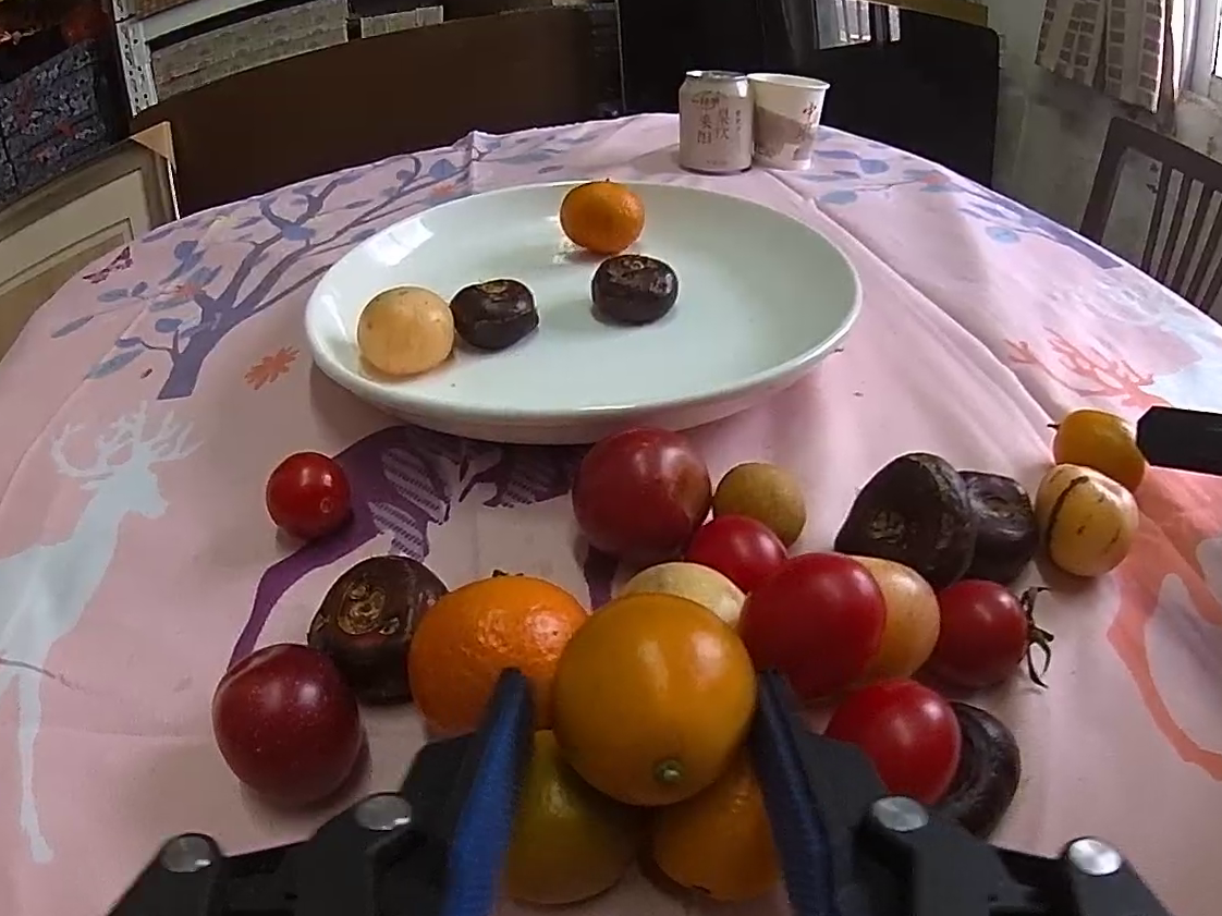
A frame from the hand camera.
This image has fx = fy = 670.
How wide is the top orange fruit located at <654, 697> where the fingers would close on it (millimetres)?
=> That'd be about 33 millimetres.
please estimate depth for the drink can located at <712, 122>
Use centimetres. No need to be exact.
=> Estimated at 49 centimetres.
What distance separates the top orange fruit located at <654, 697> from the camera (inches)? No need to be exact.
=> Somewhere near 4 inches.
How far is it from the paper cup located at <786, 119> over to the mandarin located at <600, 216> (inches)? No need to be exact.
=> Close to 11 inches.
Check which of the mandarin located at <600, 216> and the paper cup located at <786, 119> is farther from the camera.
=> the paper cup
